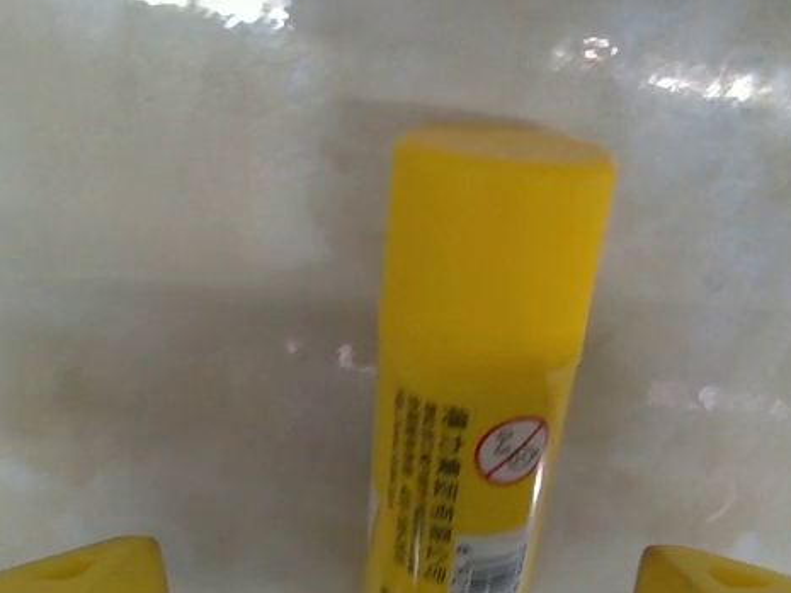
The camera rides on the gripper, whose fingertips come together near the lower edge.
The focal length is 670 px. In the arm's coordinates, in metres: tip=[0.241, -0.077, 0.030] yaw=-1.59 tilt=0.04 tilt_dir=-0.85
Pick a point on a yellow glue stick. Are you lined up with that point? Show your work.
Yellow glue stick: pixel (499, 208)
Spot straight below the gripper: (401, 575)
Offset right in the picture ≈ 0.010 m
Offset up in the picture ≈ 0.053 m
Picture right, in the arm's axes = (cos(yaw), sin(yaw)) = (cos(-1.59), sin(-1.59)) = (-0.019, -1.000)
Picture up, in the arm's axes = (-sin(yaw), cos(yaw)) = (1.000, -0.019)
Move = offset right × picture right + offset up × picture up = 0.010 × (-0.019, -1.000) + 0.053 × (1.000, -0.019) = (0.053, -0.011) m
Target = tip + move = (0.241, -0.077) + (0.053, -0.011) = (0.294, -0.088) m
Distance to move = √(0.053² + (-0.011)²) = 0.054 m
Lined up (within 0.02 m)? 0.054 ≥ 0.02, so no
